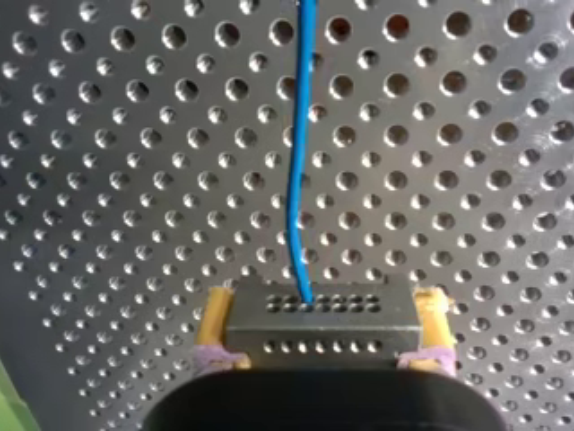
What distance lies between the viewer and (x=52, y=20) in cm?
20.6

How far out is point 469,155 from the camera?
20.8cm

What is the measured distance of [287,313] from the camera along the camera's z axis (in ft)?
0.382

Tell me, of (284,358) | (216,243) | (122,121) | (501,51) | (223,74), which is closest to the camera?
(284,358)

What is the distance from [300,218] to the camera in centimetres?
24.1

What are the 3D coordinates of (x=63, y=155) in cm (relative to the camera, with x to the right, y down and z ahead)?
(-9.5, -2.6, 23.9)

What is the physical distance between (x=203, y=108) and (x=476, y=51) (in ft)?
0.338

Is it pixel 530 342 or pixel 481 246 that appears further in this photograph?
pixel 530 342

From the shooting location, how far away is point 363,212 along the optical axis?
0.229 meters

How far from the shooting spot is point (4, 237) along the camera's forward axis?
0.902 feet

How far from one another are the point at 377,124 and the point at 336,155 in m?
0.021

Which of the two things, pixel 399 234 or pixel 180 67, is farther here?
pixel 399 234

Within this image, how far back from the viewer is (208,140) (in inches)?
8.86

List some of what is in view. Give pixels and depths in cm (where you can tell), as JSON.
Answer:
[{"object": "table", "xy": [517, 180], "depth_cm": 20.8}, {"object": "blue cable", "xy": [296, 162]}, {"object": "connector", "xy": [321, 327], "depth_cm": 11.2}]

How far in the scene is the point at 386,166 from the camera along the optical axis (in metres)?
0.215

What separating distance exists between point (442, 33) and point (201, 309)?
180mm

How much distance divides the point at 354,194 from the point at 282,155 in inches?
1.35

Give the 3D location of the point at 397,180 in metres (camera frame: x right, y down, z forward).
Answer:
(0.046, -0.014, 0.221)
